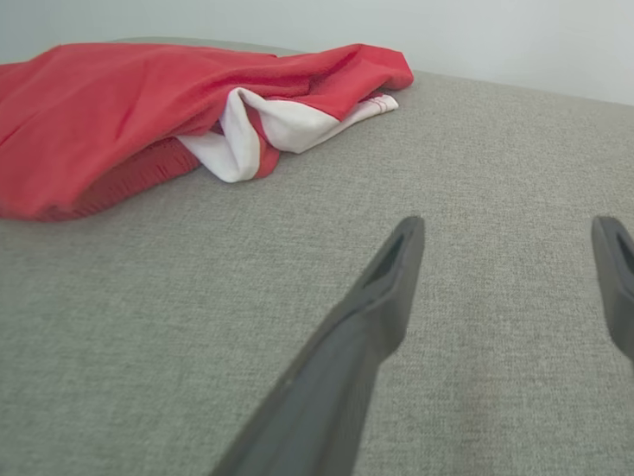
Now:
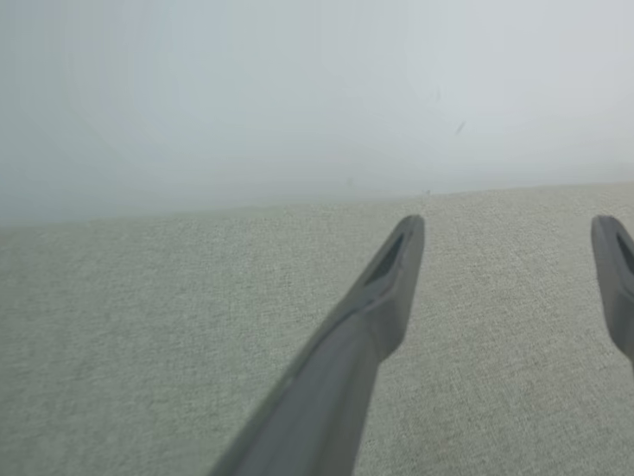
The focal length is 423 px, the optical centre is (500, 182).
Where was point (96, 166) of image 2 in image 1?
[434, 49]
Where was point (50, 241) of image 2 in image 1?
[454, 76]
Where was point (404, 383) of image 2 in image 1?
out of view
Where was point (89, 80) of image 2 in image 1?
out of view
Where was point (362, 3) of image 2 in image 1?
out of view
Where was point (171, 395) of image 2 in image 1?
[553, 152]
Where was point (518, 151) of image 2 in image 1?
out of view
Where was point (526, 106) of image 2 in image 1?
out of view
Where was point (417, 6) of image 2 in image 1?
out of view
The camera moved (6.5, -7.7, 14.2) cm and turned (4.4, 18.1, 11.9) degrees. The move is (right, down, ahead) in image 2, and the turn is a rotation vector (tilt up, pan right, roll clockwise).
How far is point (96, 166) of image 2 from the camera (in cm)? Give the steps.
In image 1: (434, 49)
Lens distortion: too large to triangulate
Estimated depth ≈ 33.6 cm
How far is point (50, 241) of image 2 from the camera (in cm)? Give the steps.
In image 1: (454, 76)
Lens distortion: too large to triangulate
Estimated depth ≈ 21.4 cm
